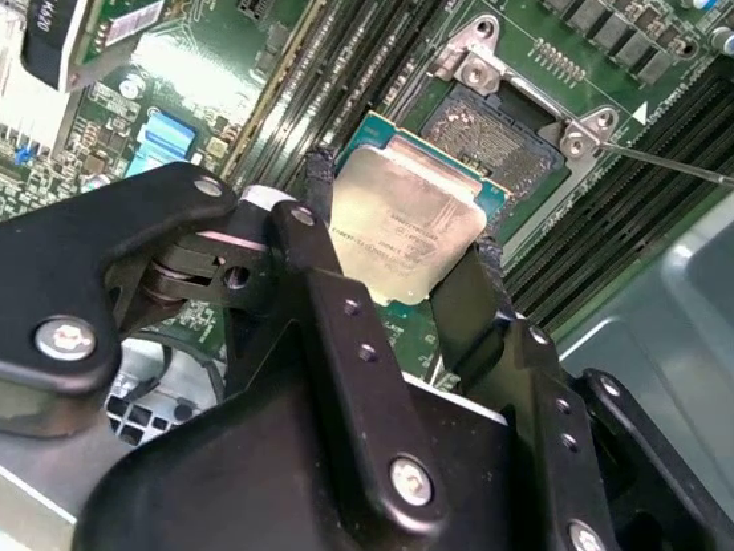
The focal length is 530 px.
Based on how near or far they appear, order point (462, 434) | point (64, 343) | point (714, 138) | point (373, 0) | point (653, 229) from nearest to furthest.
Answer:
point (64, 343), point (462, 434), point (373, 0), point (714, 138), point (653, 229)

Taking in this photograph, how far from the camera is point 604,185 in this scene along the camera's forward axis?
0.20 m

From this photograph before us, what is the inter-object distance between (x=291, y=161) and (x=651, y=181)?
0.14m

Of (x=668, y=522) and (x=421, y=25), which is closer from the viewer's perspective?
(x=668, y=522)

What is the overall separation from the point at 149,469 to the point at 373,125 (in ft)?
0.33

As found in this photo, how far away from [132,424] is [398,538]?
0.858ft

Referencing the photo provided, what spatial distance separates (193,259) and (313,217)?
28mm

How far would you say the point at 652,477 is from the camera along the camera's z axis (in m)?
0.10

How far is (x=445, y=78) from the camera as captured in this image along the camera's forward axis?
18.0 centimetres

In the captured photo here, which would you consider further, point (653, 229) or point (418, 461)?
point (653, 229)

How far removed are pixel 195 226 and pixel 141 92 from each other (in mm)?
115

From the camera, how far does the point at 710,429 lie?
174mm

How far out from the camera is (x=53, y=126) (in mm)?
185

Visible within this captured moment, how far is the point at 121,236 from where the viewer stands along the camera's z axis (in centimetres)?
7.9

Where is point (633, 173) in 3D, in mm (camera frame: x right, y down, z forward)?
(100, -39, 199)

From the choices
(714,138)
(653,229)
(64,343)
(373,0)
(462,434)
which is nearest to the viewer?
(64,343)

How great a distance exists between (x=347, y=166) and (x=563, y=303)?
14.3 centimetres

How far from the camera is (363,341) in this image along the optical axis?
0.08 metres

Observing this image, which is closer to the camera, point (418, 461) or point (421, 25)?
point (418, 461)

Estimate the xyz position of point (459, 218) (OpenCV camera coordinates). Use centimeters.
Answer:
(2.5, -1.5, 14.3)

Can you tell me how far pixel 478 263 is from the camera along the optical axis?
0.470 ft

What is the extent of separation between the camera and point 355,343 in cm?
7.9

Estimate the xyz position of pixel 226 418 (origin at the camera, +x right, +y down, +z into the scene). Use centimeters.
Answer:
(-1.8, 1.8, 6.6)
